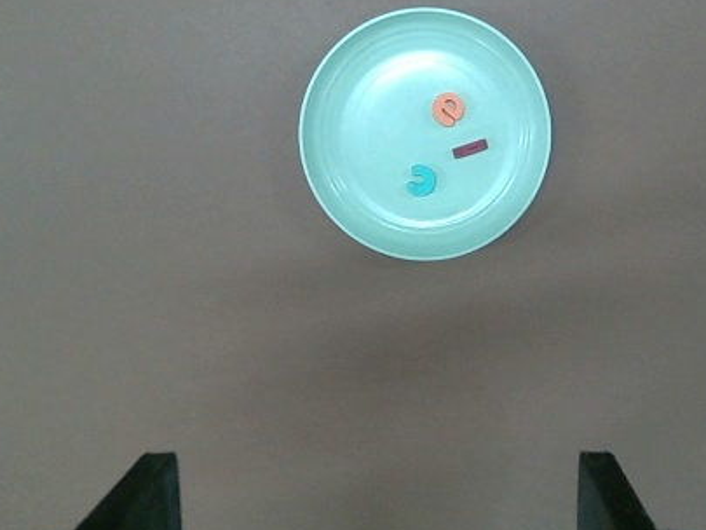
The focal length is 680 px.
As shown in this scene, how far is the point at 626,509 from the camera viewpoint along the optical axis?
121mm

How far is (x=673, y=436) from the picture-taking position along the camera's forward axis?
591 millimetres

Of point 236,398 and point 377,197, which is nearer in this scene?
point 377,197

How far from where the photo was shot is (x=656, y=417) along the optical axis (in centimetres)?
58.8

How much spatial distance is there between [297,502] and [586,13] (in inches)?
19.52

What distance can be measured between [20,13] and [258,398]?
0.37m

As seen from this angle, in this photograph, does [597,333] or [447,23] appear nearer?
[447,23]

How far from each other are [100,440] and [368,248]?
0.30m

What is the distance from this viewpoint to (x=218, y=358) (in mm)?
612

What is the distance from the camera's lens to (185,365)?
616mm

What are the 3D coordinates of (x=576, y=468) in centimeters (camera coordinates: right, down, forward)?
(20.2, 18.4, 60.8)

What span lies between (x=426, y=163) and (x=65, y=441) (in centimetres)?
40.9

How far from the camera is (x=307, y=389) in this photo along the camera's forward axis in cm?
61.1

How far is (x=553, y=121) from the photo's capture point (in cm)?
53.2

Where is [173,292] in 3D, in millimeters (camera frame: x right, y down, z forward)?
(-152, 22, 600)

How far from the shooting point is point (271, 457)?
632 mm

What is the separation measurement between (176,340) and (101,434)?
11.5 centimetres

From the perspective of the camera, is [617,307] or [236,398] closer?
[617,307]

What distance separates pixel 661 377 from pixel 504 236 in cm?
19.1

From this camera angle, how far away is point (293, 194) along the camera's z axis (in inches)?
22.36

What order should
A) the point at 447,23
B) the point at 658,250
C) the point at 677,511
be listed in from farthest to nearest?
1. the point at 677,511
2. the point at 658,250
3. the point at 447,23

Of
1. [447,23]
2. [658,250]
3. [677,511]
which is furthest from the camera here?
[677,511]

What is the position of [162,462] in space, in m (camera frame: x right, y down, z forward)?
(-0.039, 0.041, 0.150)
